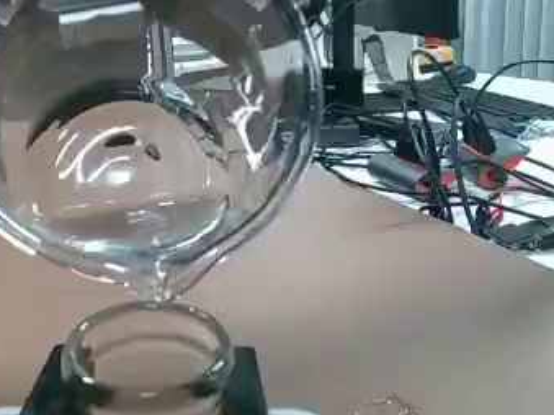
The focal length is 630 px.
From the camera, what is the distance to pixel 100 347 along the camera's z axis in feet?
0.466

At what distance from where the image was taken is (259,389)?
13.3cm

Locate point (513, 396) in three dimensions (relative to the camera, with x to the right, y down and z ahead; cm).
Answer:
(13.0, 10.4, 38.1)

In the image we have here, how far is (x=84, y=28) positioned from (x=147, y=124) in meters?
0.031

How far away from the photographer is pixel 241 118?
0.560ft

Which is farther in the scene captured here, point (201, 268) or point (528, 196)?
point (528, 196)

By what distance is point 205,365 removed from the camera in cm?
14.0

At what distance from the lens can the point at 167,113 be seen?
6.62 inches

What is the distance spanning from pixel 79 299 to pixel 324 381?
214 mm

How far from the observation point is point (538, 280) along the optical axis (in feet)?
1.686

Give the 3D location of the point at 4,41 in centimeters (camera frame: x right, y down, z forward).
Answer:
(-7.2, -4.4, 15.7)

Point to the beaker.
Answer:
(126, 98)

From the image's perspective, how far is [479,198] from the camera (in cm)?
66.1

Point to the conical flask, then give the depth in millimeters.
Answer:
(144, 373), 139 millimeters

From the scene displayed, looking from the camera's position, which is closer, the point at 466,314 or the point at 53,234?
the point at 53,234

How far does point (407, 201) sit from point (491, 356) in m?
0.299

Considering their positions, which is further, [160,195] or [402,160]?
[402,160]

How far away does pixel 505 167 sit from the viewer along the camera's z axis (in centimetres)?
73.5

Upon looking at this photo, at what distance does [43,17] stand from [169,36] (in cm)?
3.4
